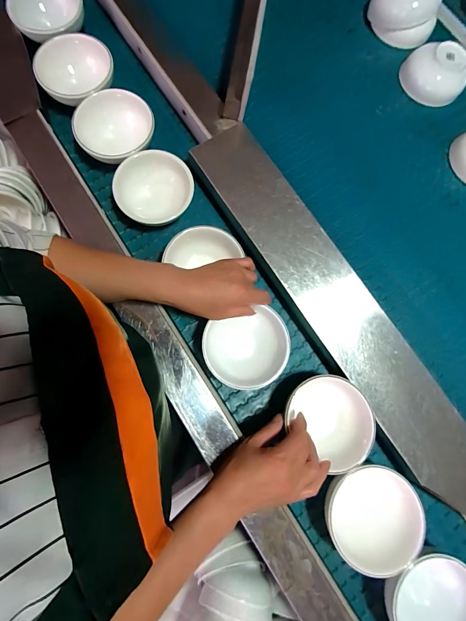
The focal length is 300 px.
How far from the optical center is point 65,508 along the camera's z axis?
0.19 metres

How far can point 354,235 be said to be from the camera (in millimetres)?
495

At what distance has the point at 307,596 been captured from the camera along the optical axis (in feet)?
1.29

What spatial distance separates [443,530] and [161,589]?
385mm

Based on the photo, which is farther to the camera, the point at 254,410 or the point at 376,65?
the point at 376,65

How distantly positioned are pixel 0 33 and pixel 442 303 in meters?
0.81

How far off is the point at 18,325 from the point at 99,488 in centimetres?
12.3

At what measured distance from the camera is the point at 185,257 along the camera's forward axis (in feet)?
1.40

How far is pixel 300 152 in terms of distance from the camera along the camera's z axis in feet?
1.64

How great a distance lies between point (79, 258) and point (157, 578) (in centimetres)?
34.5

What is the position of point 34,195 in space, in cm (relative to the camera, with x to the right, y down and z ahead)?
(-36.5, -21.2, 50.4)

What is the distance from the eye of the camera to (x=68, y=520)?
18.9 cm

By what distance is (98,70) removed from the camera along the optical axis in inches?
17.40

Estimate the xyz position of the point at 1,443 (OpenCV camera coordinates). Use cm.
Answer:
(-13.2, 7.4, 16.8)

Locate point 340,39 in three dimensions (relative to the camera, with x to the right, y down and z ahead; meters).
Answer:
(0.201, -0.516, 0.541)

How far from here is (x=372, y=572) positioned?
395 millimetres

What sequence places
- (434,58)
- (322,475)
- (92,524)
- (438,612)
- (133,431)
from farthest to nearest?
(434,58) > (438,612) > (322,475) > (133,431) > (92,524)

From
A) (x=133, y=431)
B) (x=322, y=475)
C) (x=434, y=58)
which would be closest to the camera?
(x=133, y=431)

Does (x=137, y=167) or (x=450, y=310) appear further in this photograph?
(x=450, y=310)

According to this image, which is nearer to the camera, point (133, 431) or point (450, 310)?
point (133, 431)

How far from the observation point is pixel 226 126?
0.44 metres

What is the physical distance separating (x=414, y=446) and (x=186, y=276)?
0.37m

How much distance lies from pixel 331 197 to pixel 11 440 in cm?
51.2
